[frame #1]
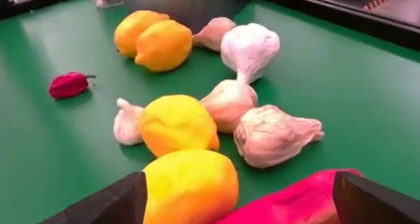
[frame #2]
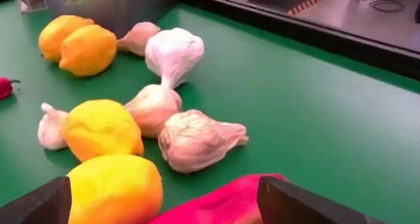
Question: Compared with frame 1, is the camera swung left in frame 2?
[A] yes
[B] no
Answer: B

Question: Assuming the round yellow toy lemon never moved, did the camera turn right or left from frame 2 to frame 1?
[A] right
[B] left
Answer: B

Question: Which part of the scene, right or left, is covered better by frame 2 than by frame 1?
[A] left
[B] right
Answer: B

